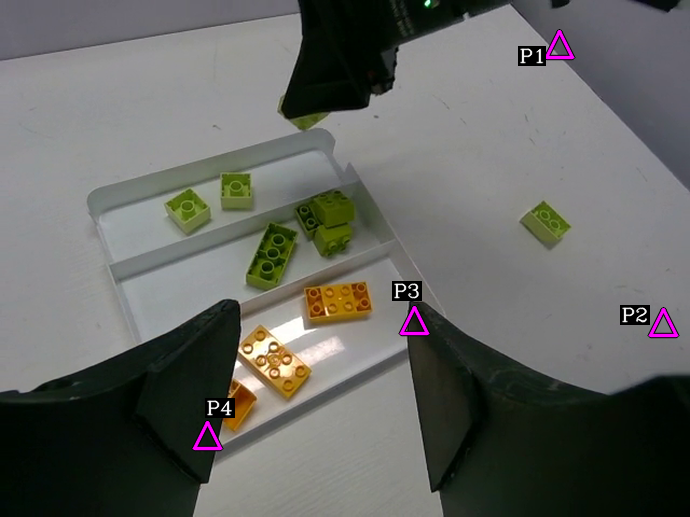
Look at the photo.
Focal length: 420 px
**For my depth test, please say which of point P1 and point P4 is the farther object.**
Point P1

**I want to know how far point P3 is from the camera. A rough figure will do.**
Approx. 0.13 meters

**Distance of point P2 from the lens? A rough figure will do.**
Approx. 0.50 meters

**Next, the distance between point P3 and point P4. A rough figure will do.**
Approx. 0.07 meters

